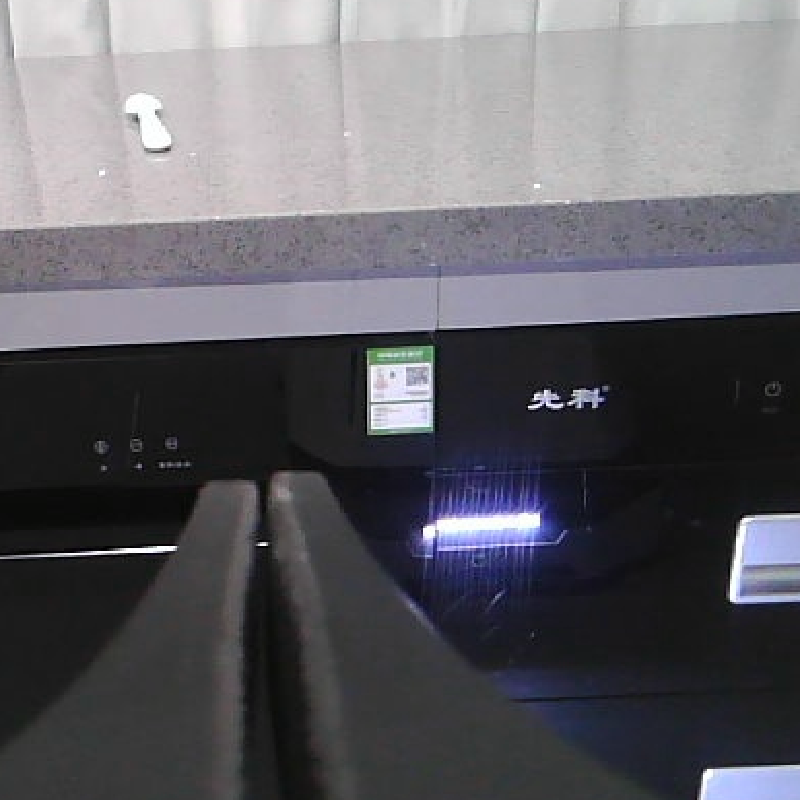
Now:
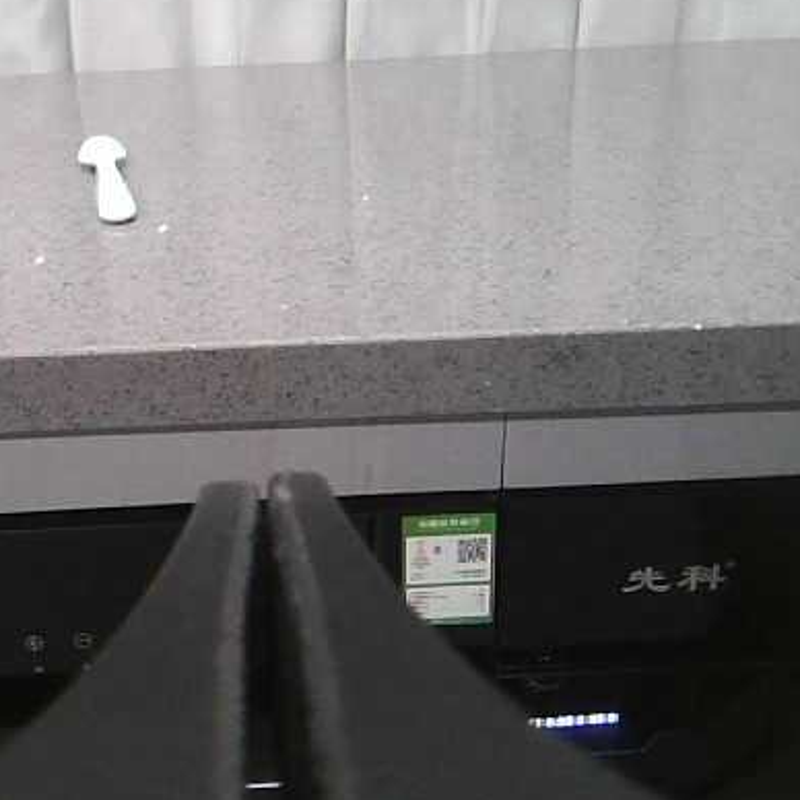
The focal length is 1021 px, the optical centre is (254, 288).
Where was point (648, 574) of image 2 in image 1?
[546, 395]
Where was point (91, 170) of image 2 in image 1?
[135, 118]
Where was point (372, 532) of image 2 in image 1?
[346, 360]
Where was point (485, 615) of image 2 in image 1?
[428, 426]
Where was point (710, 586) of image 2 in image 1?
[592, 405]
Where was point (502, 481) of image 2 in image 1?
[437, 323]
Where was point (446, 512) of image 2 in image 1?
[398, 346]
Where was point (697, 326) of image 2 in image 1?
[567, 202]
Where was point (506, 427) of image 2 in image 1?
[439, 282]
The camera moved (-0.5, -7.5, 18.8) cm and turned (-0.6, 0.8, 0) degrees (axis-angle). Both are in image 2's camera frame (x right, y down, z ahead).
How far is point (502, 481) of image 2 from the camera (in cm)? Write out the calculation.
Same point in image 1: (437, 323)
Lens distortion: small
With the camera's turn undone = (437, 323) rotated by (0.6, -0.8, 0) degrees = (422, 312)
Shift in y = 312 - 481 = -169 px
Pixels from centre = 312 - 288 = 24 px
Depth = (focal length * move down - pixels from centre * move ahead) / shift = (1021 * (-7.5) - 24 * 18.8) / (-169) = (-7657.5 - 451.2) / (-169) = -8108.7 / (-169) = 48.0 cm
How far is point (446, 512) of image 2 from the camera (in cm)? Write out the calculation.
Same point in image 1: (398, 346)
Lens distortion: small
With the camera's turn undone = (398, 346) rotated by (0.6, -0.8, 0) degrees = (383, 335)
Shift in y = 335 - 512 = -177 px
Pixels from centre = 335 - 288 = 47 px
Depth = (focal length * move down - pixels from centre * move ahead) / shift = (1021 * (-7.5) - 47 * 18.8) / (-177) = (-7657.5 - 883.6) / (-177) = -8541.1 / (-177) = 48.3 cm
